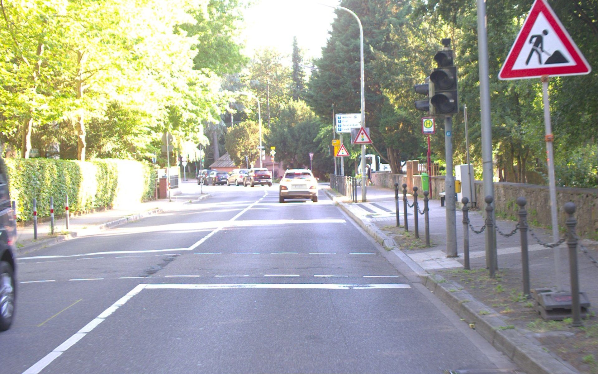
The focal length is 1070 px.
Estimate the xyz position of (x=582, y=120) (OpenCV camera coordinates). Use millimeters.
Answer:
(7183, -1556, 26837)

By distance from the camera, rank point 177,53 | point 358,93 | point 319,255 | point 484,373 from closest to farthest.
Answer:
point 484,373, point 319,255, point 177,53, point 358,93

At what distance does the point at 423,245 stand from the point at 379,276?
496 centimetres

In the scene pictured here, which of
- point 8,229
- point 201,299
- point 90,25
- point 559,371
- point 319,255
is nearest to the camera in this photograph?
point 559,371

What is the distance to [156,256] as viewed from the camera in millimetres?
19667

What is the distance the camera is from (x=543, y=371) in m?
7.81

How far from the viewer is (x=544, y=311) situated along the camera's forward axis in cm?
1004

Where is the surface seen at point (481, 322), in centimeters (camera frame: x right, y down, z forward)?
(179, 134, 1040)

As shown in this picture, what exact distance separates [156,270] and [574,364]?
969 centimetres

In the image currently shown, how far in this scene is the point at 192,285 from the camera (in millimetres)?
14537

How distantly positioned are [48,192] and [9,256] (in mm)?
21921

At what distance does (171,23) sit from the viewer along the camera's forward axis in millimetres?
43461

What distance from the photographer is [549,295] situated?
38.5 feet

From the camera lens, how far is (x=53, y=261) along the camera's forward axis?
780 inches

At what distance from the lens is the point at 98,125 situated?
175 feet

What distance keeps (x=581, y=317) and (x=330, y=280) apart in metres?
6.37

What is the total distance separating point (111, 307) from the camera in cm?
1207

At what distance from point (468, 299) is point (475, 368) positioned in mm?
3506

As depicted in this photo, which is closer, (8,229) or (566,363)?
(566,363)

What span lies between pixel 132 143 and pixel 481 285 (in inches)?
1726

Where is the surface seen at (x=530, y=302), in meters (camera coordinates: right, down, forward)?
(2.35, 1.19, 10.74)

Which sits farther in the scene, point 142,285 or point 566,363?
point 142,285

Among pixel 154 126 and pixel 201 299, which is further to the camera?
pixel 154 126
